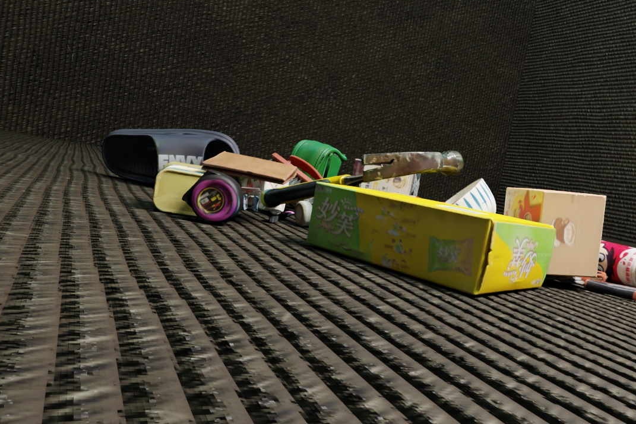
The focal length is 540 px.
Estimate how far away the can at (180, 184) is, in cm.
66.6
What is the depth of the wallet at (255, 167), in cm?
68.6
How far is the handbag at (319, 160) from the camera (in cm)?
102.6
